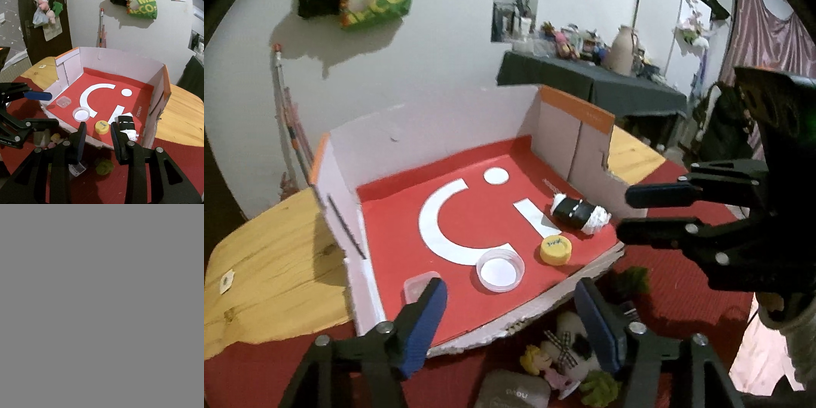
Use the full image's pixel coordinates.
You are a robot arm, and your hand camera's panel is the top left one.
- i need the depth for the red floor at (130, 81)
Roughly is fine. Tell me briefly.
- Approximately 12 inches.
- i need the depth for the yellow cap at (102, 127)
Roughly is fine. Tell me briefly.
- Approximately 8 inches.
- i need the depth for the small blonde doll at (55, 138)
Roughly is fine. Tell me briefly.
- Approximately 7 inches.
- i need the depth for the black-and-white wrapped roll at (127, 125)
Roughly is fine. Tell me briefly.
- Approximately 7 inches.
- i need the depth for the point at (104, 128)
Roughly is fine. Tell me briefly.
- Approximately 8 inches.
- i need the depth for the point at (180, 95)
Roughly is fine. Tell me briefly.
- Approximately 11 inches.
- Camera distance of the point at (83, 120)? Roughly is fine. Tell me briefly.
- 9 inches, roughly.
